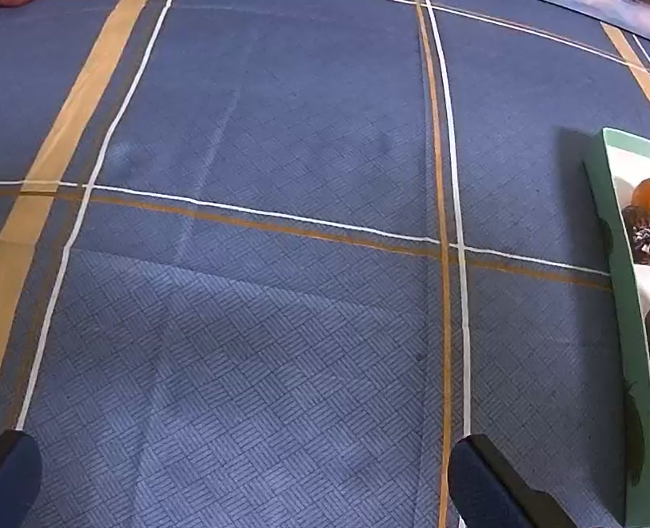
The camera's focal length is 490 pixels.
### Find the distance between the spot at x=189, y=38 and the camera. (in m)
It's about 0.316 m away.

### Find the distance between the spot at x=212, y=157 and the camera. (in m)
It's about 0.265 m away.

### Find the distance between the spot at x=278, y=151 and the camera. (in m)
It's about 0.271 m away.

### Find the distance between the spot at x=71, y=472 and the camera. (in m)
It's about 0.179 m away.

